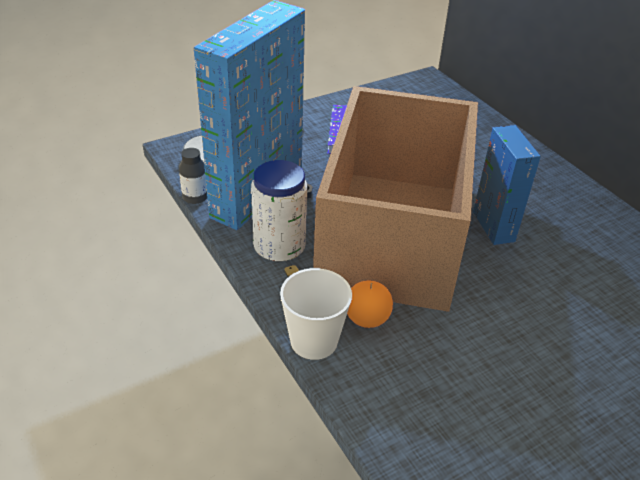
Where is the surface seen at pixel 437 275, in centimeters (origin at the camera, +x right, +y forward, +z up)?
(16.1, 95.2, -4.9)

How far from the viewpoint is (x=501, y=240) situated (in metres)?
1.100

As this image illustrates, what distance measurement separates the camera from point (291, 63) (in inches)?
41.65

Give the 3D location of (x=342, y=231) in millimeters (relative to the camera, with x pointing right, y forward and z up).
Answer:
(30, 935, 11)

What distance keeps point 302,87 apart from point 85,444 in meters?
1.033

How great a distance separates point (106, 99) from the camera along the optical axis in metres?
2.789

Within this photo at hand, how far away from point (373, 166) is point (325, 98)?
0.285 meters

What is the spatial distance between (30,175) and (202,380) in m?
1.100

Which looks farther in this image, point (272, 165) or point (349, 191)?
point (349, 191)

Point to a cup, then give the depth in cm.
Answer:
(315, 302), 94.3 cm

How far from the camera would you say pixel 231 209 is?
108.5 cm

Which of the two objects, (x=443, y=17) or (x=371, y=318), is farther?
(x=443, y=17)

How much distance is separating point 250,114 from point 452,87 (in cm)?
62.0

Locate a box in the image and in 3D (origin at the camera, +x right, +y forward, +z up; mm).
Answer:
(505, 184), at (277, 1036, 83)

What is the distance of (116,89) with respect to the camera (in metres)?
2.850

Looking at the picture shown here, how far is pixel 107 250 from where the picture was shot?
83.87 inches

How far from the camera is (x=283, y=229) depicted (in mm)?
1010

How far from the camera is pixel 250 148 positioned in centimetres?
104.8

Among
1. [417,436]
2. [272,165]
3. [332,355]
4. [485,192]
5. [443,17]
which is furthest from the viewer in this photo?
[443,17]
